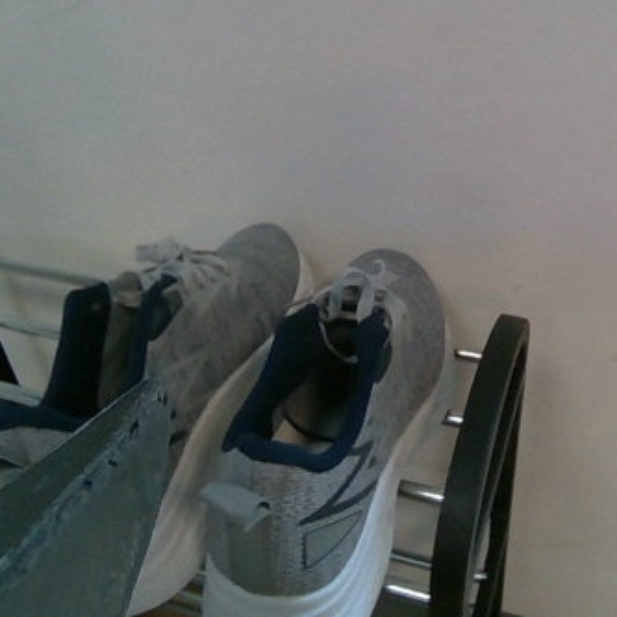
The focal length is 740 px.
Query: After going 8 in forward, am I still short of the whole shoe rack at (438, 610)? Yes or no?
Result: no
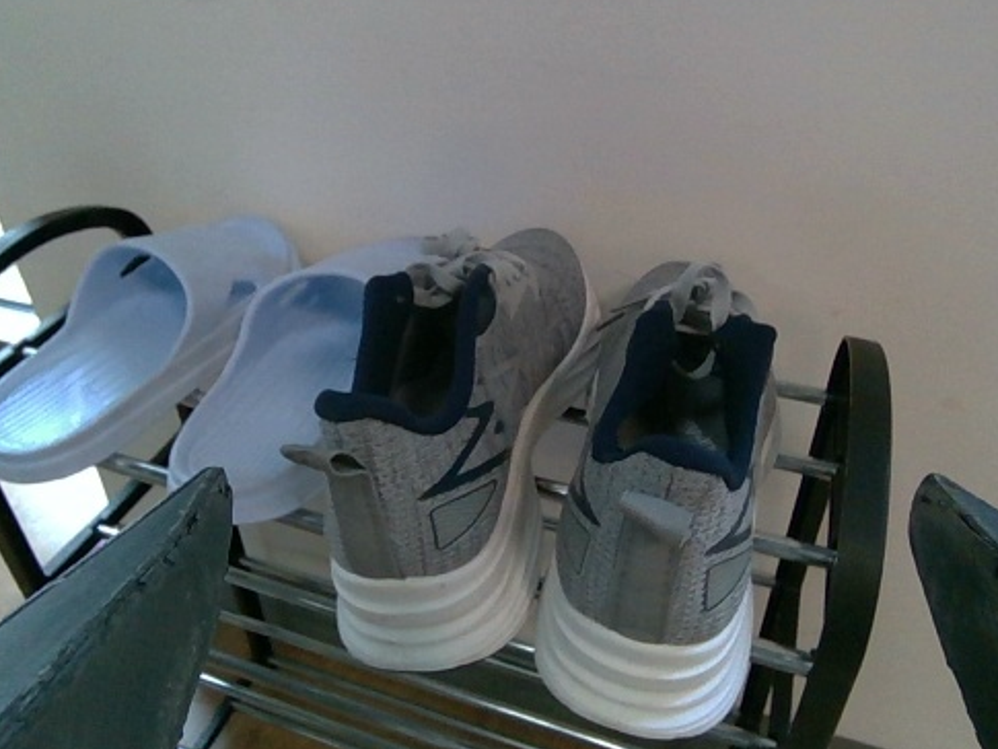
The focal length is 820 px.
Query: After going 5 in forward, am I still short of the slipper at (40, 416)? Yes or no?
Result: yes
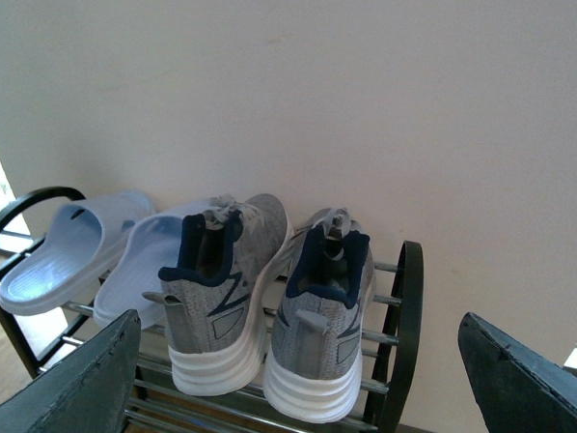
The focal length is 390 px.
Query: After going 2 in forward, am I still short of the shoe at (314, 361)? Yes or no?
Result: yes
